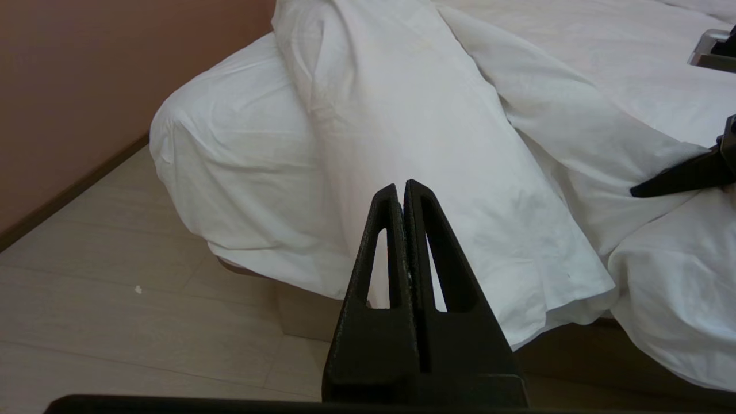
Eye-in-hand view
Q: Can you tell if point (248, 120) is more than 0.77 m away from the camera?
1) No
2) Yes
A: 1)
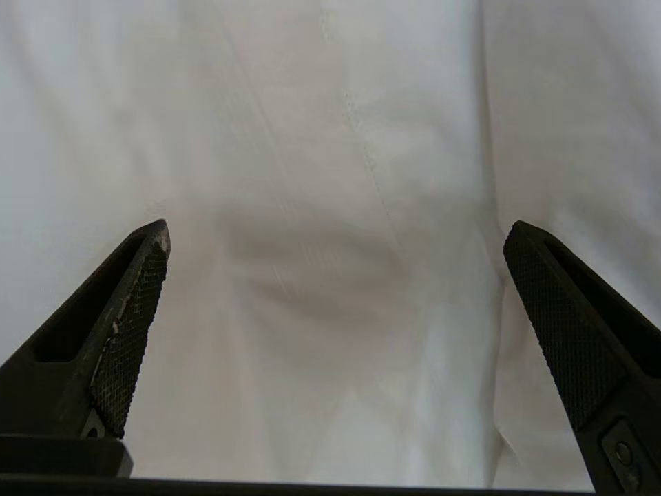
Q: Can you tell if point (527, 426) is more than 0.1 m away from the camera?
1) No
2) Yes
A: 2)
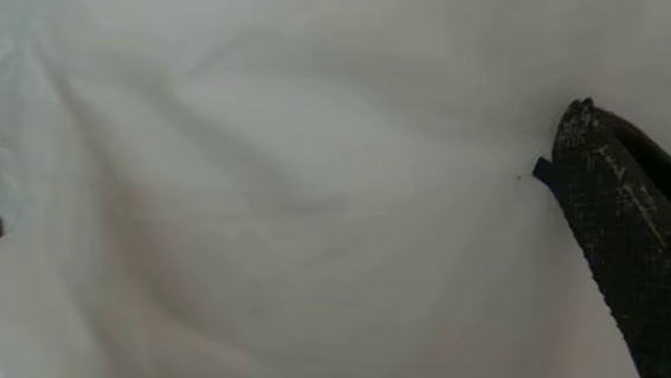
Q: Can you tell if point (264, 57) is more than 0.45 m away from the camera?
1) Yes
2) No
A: 2)
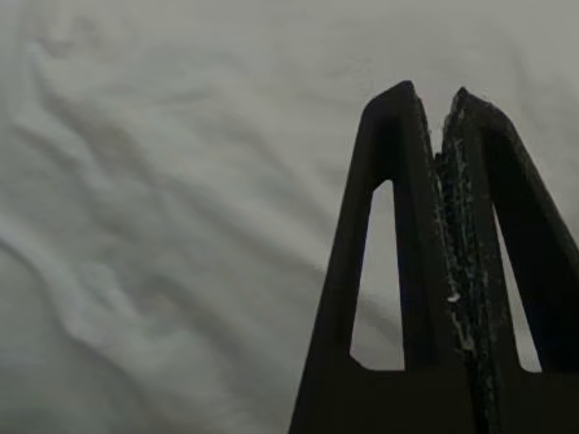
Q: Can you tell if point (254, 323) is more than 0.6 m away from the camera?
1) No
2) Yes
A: 1)
